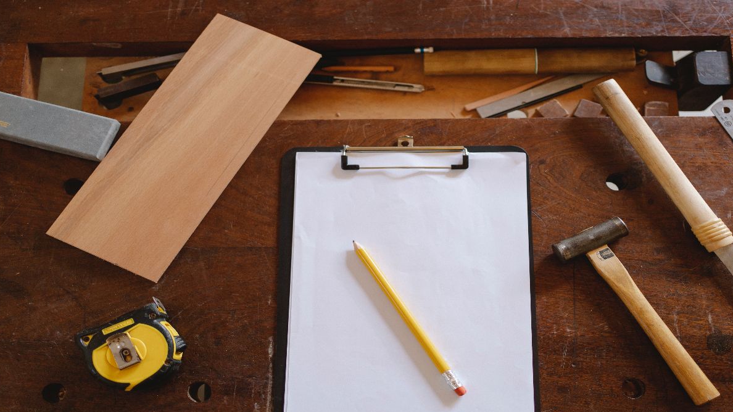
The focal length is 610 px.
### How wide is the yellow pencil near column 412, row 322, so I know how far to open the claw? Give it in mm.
approx. 8 mm

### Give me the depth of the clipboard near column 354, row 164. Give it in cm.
approx. 58.7 cm

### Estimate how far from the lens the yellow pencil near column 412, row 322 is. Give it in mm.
approx. 546 mm

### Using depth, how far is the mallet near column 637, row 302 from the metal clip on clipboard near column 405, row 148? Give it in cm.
approx. 25.5 cm

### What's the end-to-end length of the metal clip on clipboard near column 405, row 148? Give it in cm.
approx. 12.2 cm

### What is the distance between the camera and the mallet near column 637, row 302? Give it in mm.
approx. 548 mm

